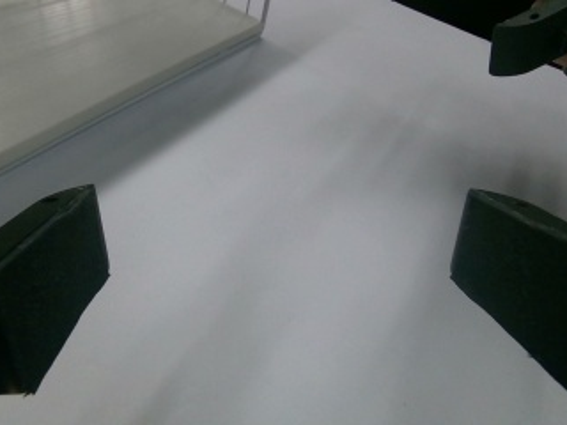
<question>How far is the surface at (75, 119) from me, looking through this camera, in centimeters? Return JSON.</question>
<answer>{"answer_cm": 21.6}</answer>
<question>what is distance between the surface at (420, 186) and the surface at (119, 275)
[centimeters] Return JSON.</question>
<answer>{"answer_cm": 19.9}</answer>
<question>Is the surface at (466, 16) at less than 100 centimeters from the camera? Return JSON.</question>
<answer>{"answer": true}</answer>
